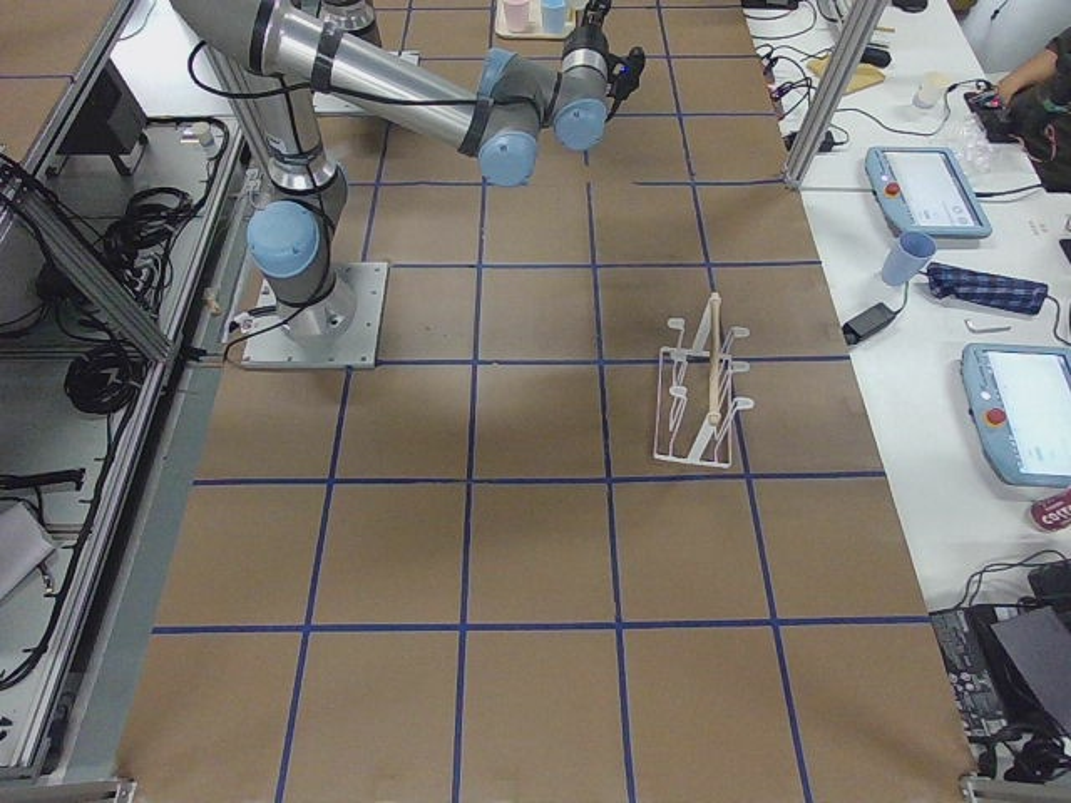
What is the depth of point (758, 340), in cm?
120.0
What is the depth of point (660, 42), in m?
1.693
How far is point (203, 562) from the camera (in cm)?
99.6
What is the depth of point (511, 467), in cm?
107.6
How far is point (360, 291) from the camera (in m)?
1.243
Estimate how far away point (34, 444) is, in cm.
182.2
